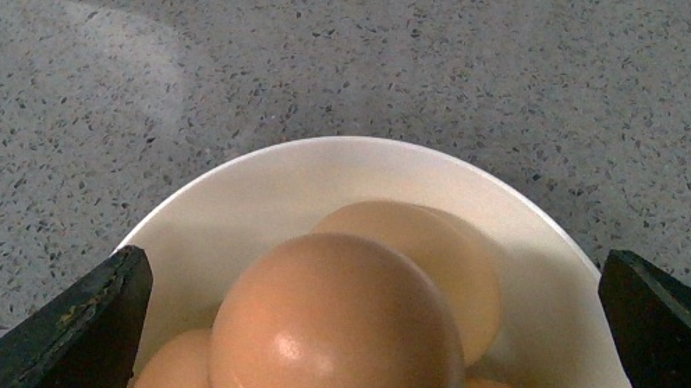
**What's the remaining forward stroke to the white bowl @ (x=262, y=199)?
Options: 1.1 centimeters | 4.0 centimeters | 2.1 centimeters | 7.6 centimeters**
4.0 centimeters

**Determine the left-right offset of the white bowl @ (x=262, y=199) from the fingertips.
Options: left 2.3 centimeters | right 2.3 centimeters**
left 2.3 centimeters

